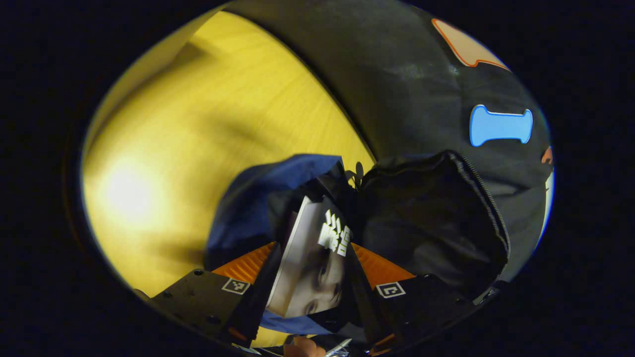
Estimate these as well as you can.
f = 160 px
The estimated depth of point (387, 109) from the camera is 29.5 cm.
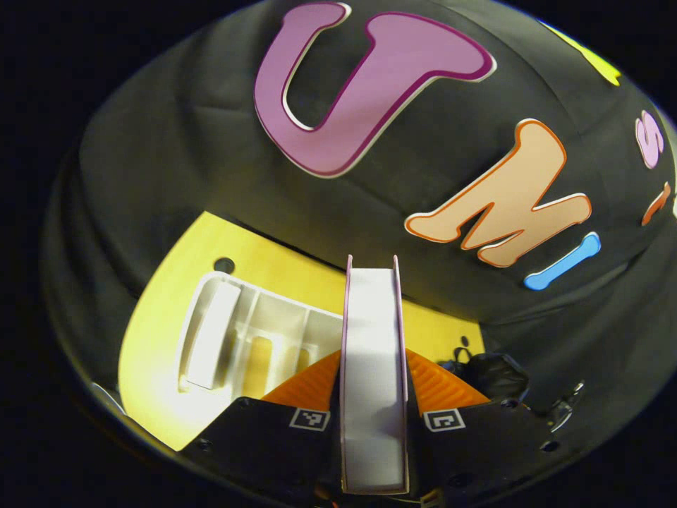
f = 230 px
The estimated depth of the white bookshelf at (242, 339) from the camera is 41.3 cm.
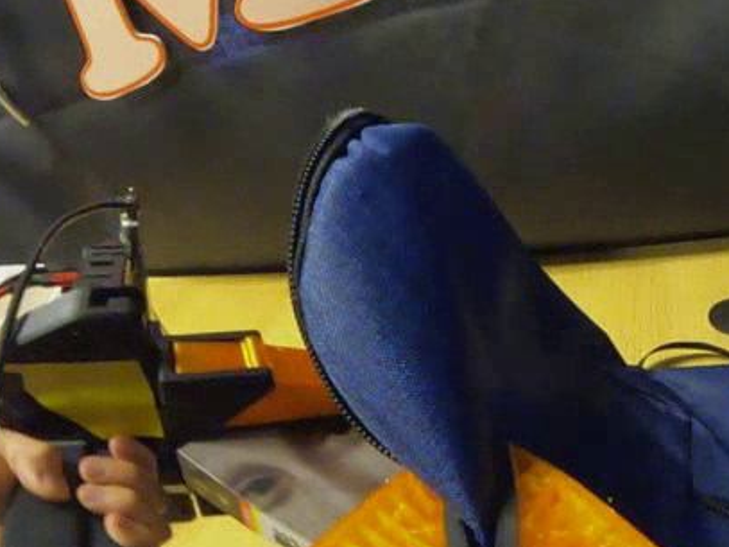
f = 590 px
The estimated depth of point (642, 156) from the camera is 45.3 cm.
